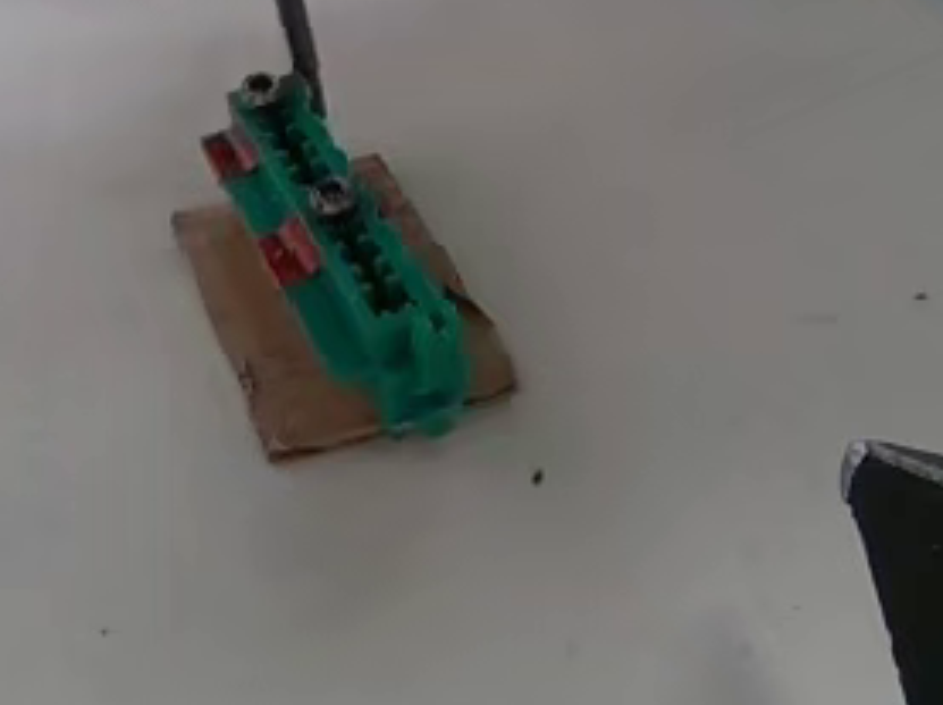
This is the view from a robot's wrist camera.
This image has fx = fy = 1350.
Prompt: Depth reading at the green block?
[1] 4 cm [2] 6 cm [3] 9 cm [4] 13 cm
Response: [4]

